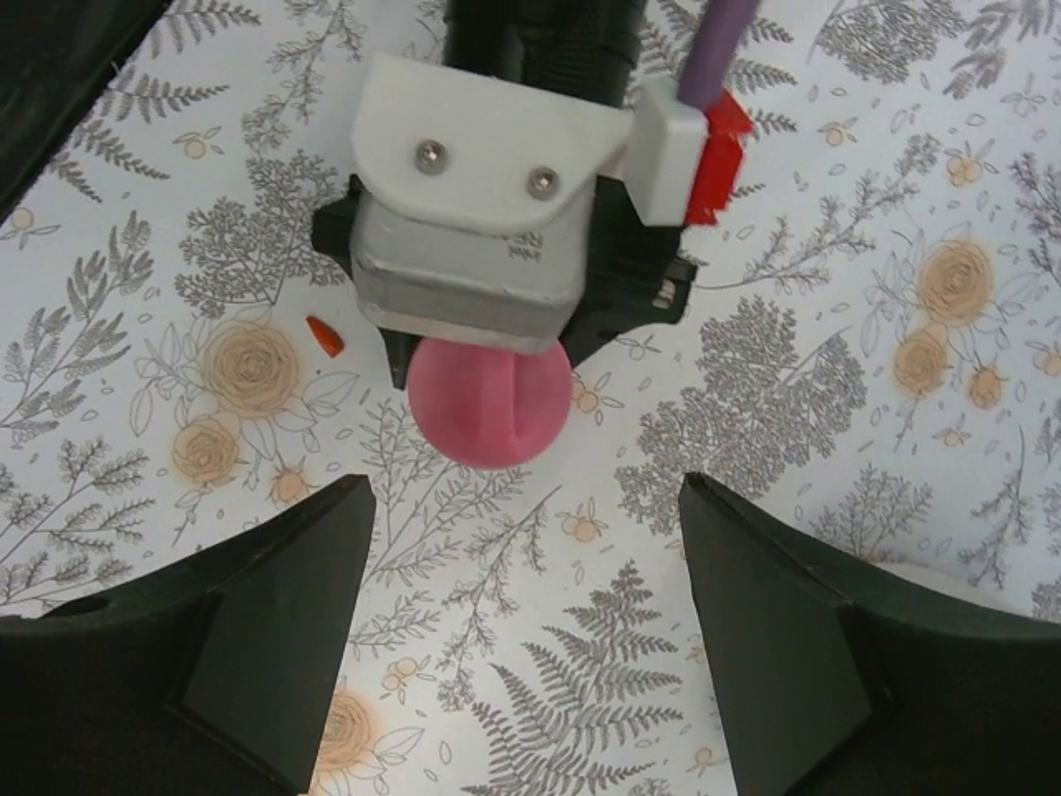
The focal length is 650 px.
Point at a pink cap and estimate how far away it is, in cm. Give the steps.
Position in the image: (491, 407)
Opposite edges: (409, 402), (570, 408)
Size in the image = √((570 − 409)² + (408 − 402)²) = 161 px
Real size ≈ 4.0 cm
Depth = focal length × real size ÷ size in the image = 650 × 4.0 ÷ 161 = 16.1 cm
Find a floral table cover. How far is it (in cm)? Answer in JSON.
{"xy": [859, 365], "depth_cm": 31.0}
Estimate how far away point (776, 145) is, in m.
0.29
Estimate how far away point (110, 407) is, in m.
0.27
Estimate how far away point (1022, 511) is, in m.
0.33
